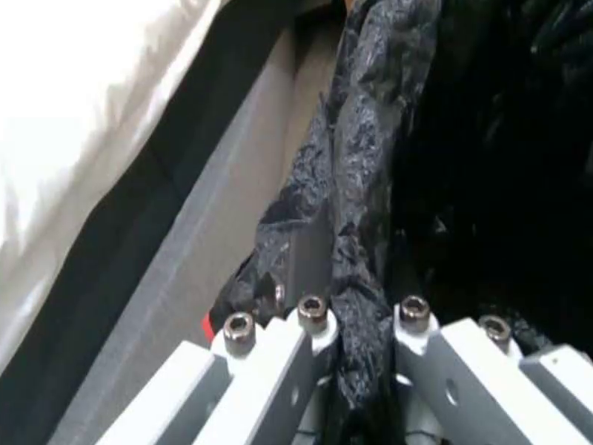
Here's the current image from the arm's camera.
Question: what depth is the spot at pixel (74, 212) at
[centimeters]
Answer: 35.0 cm

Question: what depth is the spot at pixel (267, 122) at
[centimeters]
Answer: 73.2 cm

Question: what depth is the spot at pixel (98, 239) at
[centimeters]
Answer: 38.9 cm

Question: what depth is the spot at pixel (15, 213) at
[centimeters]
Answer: 28.4 cm

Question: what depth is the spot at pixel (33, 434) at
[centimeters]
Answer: 33.7 cm

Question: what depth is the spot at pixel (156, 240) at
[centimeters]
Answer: 46.5 cm

